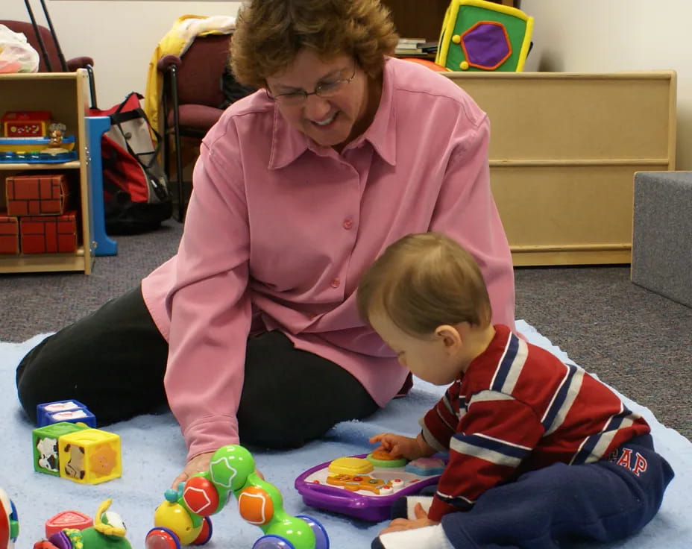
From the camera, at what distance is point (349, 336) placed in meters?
1.34

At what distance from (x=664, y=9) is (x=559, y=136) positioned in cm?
53

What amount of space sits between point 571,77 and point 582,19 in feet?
2.74

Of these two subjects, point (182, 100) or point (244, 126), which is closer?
point (244, 126)

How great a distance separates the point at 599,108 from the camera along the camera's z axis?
8.58 ft

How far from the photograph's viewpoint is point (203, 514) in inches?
37.4

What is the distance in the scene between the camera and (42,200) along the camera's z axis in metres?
2.62

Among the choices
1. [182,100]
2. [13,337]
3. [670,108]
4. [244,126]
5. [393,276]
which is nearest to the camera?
[393,276]

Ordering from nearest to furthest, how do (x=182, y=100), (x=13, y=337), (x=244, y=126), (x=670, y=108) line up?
(x=244, y=126)
(x=13, y=337)
(x=670, y=108)
(x=182, y=100)

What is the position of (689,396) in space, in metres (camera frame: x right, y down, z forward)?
(0.62, 0.22, 1.59)

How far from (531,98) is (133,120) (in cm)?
164

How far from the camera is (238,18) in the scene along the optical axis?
1.14 m

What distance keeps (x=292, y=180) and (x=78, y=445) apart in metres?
0.47

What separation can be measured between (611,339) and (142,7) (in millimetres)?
2892

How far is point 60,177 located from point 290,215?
1596 mm

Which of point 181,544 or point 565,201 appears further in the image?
point 565,201

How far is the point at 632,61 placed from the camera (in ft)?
9.60

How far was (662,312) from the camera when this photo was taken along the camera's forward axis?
218cm

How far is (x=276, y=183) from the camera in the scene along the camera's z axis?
1263 mm

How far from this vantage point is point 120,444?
1.24 metres

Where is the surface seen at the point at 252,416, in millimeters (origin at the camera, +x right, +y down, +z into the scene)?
(-136, 206, 1289)

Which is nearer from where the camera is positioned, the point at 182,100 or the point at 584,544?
the point at 584,544

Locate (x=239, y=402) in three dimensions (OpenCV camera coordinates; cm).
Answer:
(-15, 18, 128)
